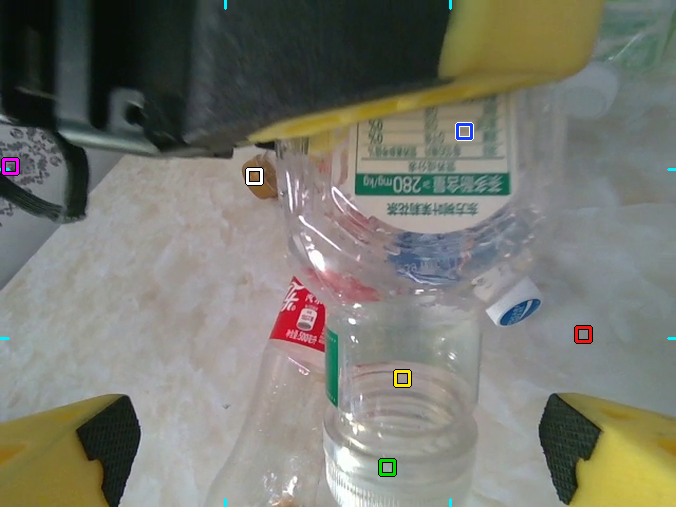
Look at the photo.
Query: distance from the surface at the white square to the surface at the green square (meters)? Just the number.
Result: 0.319
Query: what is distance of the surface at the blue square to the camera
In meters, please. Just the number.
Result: 0.076
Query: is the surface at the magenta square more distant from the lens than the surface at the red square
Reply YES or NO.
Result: YES
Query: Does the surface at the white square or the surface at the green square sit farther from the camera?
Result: surface at the white square
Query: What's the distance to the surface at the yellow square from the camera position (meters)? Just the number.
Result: 0.099
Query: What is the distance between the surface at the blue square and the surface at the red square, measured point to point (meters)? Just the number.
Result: 0.212
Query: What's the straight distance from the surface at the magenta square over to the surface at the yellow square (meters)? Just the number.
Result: 0.676
